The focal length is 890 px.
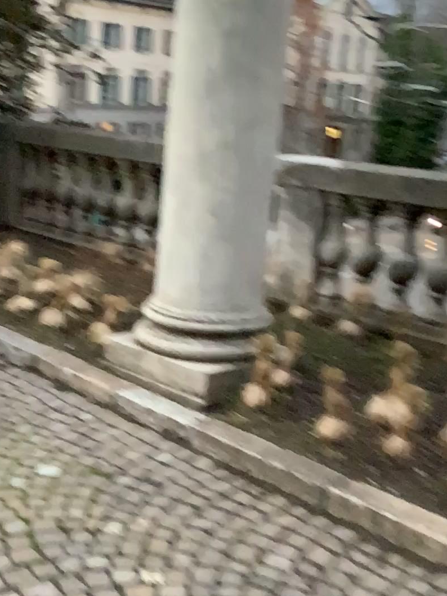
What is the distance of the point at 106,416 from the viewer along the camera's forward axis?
13.4 feet

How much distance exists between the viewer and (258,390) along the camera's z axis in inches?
157

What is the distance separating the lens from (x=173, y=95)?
4042 mm

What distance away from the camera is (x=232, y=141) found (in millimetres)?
3968

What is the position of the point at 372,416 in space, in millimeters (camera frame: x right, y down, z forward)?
(611, 488, 3713)

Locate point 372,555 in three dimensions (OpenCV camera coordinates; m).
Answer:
(0.51, 0.89, 3.10)

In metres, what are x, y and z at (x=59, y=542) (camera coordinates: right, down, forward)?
(-0.54, 0.80, 2.90)

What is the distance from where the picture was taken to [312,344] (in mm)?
4600

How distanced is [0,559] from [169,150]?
209cm

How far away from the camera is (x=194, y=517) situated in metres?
3.20

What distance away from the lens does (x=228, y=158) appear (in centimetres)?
399

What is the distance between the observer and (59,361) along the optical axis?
4.32m

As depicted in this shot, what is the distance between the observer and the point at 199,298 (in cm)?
419
